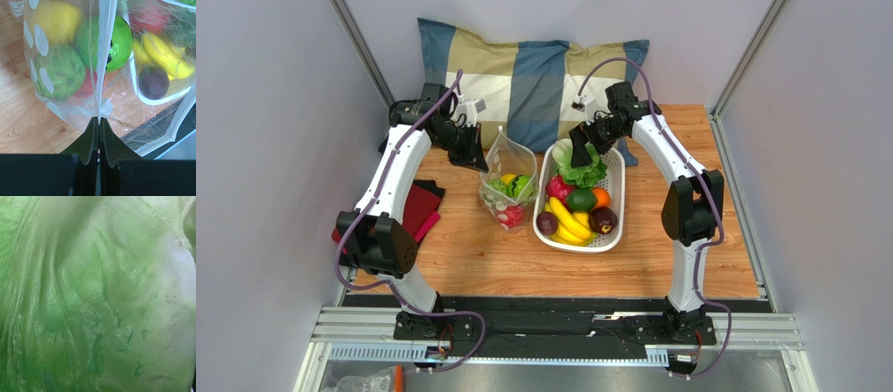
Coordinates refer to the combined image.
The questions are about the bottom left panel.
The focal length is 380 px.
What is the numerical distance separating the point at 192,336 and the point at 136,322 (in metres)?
0.017

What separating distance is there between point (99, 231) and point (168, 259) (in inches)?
0.93

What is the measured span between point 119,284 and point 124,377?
0.029 meters

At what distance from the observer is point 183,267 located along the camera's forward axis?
11.7 cm

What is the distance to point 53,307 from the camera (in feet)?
0.410

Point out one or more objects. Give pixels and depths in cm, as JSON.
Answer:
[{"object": "lettuce", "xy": [87, 282], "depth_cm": 12.2}]

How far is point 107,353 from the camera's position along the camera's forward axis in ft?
0.396

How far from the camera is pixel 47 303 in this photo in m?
0.125

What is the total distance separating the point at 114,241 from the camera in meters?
0.121

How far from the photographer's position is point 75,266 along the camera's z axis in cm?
12.4

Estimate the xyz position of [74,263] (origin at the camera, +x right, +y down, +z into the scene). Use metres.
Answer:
(-0.008, -0.010, 0.124)

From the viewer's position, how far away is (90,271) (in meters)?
0.122

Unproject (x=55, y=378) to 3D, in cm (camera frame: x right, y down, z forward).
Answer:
(-1.4, 2.8, 12.6)

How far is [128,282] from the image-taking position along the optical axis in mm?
119

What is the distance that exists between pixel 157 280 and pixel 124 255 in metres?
0.013
